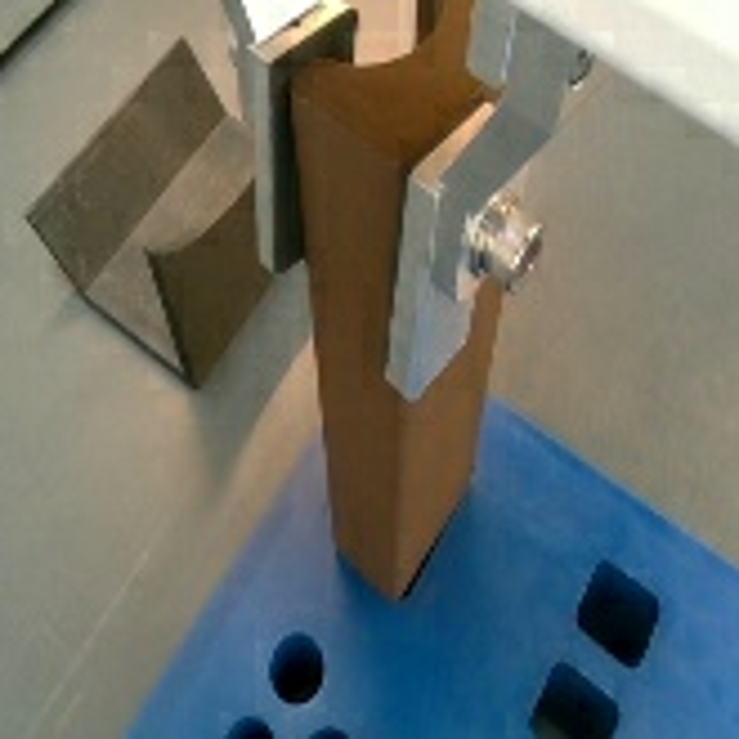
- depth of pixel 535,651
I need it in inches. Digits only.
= 9.3
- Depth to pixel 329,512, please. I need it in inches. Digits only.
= 10.1
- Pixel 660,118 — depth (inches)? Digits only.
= 16.3
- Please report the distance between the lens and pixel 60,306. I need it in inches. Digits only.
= 14.3
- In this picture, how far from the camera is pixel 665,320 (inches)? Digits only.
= 13.9
